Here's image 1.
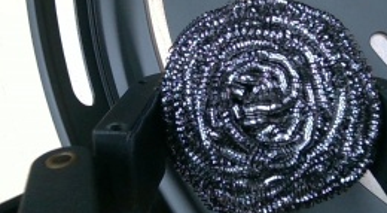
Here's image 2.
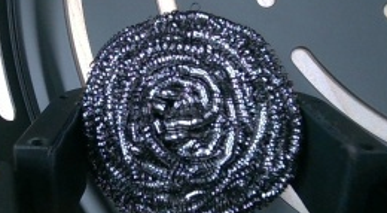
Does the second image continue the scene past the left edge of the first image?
no
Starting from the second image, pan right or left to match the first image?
left
